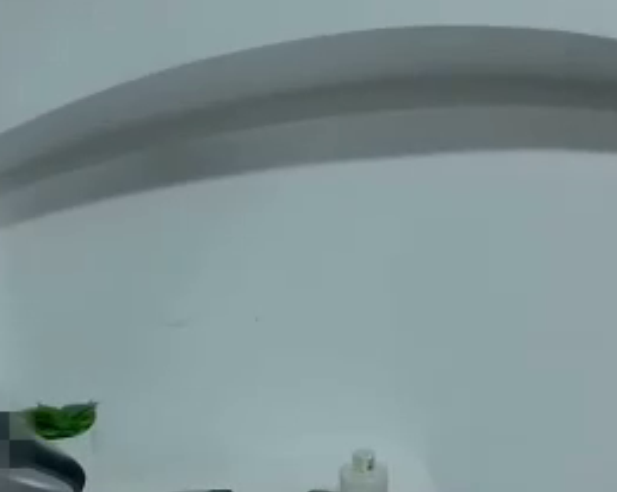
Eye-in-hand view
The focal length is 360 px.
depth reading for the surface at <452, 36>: 58.6 centimeters
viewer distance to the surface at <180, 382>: 66.9 centimeters
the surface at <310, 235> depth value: 68.9 centimeters
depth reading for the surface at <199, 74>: 63.3 centimeters
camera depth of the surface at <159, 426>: 65.7 centimeters
